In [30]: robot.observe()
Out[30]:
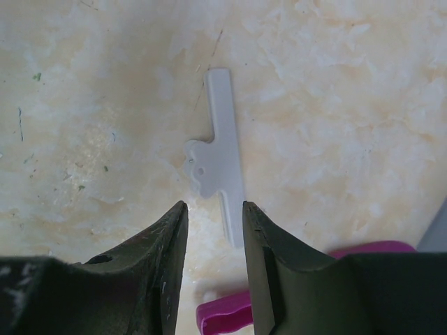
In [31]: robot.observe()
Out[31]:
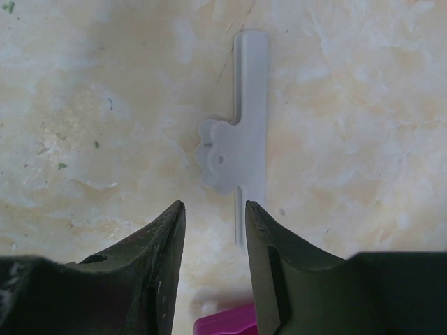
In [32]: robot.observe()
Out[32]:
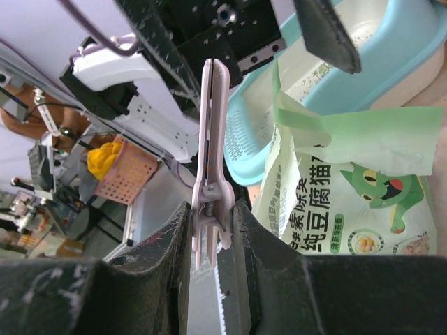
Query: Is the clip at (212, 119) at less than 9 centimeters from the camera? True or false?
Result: false
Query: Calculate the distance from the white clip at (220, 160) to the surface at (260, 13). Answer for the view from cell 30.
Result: about 12.2 centimeters
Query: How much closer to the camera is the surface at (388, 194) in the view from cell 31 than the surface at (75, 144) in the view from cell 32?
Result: 73.1 centimeters
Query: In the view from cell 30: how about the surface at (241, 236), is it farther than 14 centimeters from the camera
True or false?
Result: true
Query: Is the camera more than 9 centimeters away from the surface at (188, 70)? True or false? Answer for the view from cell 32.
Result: true
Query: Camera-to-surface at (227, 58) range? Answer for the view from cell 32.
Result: about 22.1 centimeters
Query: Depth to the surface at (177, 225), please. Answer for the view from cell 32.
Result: about 10.5 centimeters
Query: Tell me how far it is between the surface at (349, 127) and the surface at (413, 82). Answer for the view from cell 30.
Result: about 7.5 centimeters
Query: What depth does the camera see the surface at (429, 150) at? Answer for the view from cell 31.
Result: about 22.3 centimeters
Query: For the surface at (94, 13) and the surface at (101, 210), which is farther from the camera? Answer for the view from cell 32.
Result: the surface at (101, 210)
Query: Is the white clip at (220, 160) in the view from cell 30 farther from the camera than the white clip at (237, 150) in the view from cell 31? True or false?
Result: true
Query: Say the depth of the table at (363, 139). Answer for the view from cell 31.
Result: about 20.7 centimeters
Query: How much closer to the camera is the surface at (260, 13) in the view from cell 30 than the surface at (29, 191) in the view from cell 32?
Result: 274.2 centimeters
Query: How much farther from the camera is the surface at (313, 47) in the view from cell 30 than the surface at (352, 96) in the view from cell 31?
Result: 3.2 centimeters
